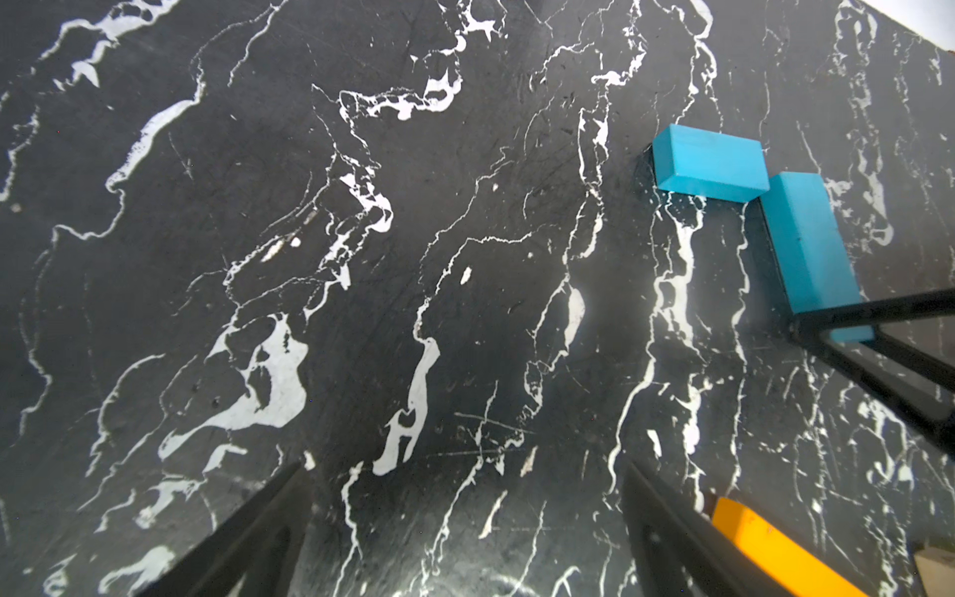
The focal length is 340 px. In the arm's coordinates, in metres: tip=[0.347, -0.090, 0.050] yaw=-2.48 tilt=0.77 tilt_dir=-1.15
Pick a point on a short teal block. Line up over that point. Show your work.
Short teal block: pixel (820, 282)
Going straight down, the gripper lands at: (444, 454)
Gap right in the image ~ 0.187 m
Gap up in the image ~ 0.070 m
Image right, in the arm's axes = (cos(yaw), sin(yaw)) = (cos(-2.48), sin(-2.48)) = (-0.789, -0.614)
Image up, in the arm's axes = (-sin(yaw), cos(yaw)) = (0.614, -0.789)
Move = gap right * image right + gap up * image up = 0.187 * (-0.789, -0.614) + 0.070 * (0.614, -0.789) = (-0.105, -0.170) m
Target = tip + move = (0.347, -0.090) + (-0.105, -0.170) = (0.242, -0.260) m
Length of the move = sqrt((-0.105)**2 + (-0.170)**2) = 0.200 m
Lined up before moving (within 0.02 m)? 0.200 >= 0.02, so no
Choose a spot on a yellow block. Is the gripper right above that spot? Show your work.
Yellow block: pixel (774, 552)
Going straight down, the gripper lands at: (444, 454)
Gap right in the image ~ 0.131 m
Gap up in the image ~ -0.037 m
Image right, in the arm's axes = (cos(yaw), sin(yaw)) = (cos(-2.48), sin(-2.48)) = (-0.789, -0.614)
Image up, in the arm's axes = (-sin(yaw), cos(yaw)) = (0.614, -0.789)
Move = gap right * image right + gap up * image up = 0.131 * (-0.789, -0.614) + (-0.037) * (0.614, -0.789) = (-0.126, -0.051) m
Target = tip + move = (0.347, -0.090) + (-0.126, -0.051) = (0.221, -0.141) m
Length of the move = sqrt((-0.126)**2 + (-0.051)**2) = 0.136 m
Lined up (within 0.02 m)? 0.136 >= 0.02, so no
